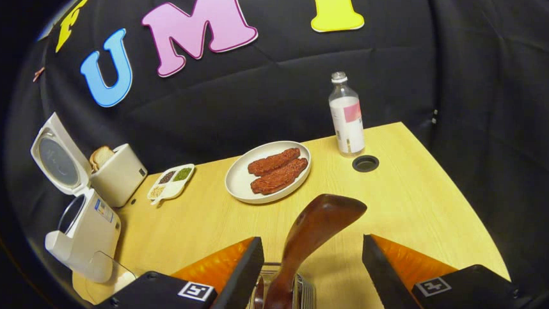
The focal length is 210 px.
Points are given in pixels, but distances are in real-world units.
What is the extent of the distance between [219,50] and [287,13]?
0.758 ft

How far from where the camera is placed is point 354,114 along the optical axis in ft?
1.195

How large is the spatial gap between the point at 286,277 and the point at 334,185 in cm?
25.6

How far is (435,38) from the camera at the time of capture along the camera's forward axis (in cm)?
43.2

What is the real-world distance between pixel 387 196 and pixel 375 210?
0.036 meters

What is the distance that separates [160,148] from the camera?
726 mm

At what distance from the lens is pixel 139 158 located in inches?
29.65

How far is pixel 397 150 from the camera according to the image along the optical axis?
1.229 ft

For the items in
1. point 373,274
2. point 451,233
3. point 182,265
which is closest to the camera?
point 373,274

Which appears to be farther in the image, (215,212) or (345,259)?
(215,212)

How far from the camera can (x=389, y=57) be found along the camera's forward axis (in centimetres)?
50.0

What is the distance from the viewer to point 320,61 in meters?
0.529

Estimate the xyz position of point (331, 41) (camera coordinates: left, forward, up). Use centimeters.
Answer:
(-15.1, 49.2, 37.3)

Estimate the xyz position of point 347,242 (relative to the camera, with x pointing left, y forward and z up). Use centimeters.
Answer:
(-9.8, 25.2, -14.2)

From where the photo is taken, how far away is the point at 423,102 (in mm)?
568

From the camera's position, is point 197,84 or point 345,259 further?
point 197,84

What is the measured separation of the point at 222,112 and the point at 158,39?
1.245ft

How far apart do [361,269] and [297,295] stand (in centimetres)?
11.5

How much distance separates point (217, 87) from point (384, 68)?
20.83 inches

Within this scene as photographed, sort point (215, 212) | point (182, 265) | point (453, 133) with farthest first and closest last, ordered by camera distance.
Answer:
point (453, 133) → point (215, 212) → point (182, 265)

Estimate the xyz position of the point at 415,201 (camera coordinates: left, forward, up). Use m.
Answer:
(-0.216, 0.257, -0.086)

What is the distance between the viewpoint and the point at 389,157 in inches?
14.50

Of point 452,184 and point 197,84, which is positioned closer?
point 452,184
